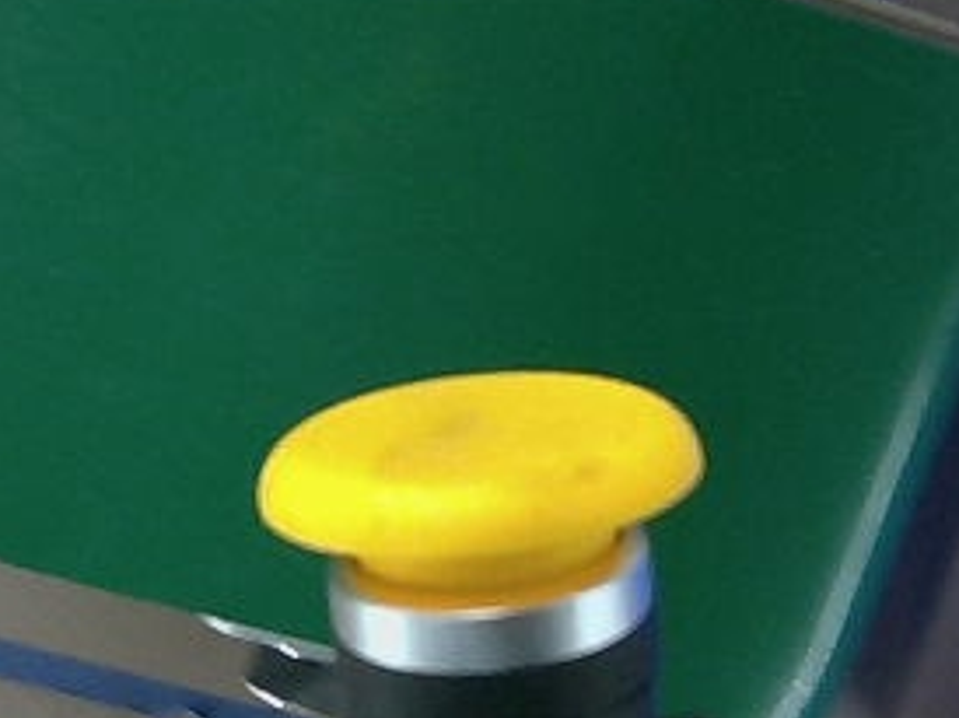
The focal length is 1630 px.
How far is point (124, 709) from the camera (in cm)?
40.9
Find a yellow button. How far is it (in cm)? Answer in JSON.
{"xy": [477, 485], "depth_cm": 14.3}
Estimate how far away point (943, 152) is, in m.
0.32
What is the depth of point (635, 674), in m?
0.15
